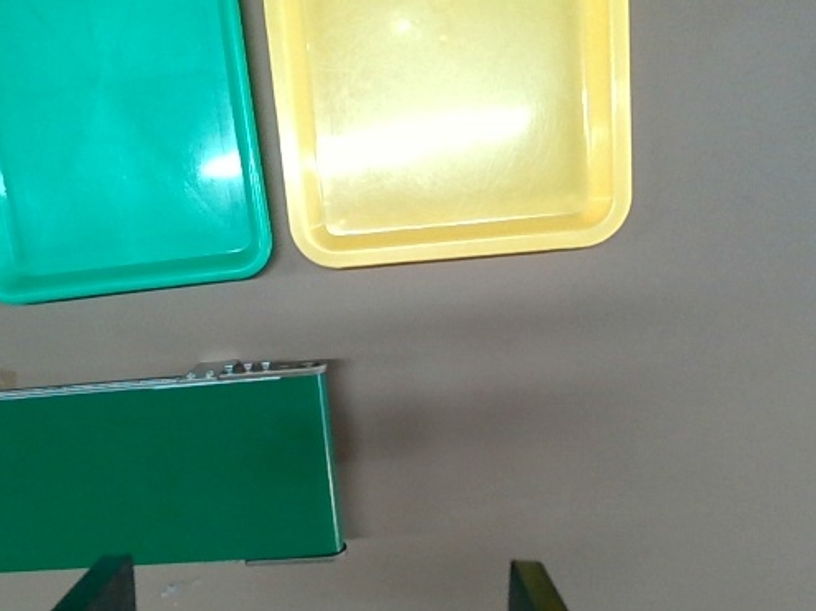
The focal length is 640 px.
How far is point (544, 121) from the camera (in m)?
0.502
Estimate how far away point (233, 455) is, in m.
0.500
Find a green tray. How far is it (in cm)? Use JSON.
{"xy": [89, 69], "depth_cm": 51.6}
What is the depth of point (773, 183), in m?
0.501
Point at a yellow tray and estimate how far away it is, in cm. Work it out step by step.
Pixel: (452, 78)
Endpoints: (277, 106), (628, 100)
Span in the image = sqrt((628 - 277)^2 + (106 - 100)^2) = 351 px
Real span ≈ 26.4 cm
Distance = focal length * real span / span in the image = 640 * 26.4 / 351 = 48.1 cm
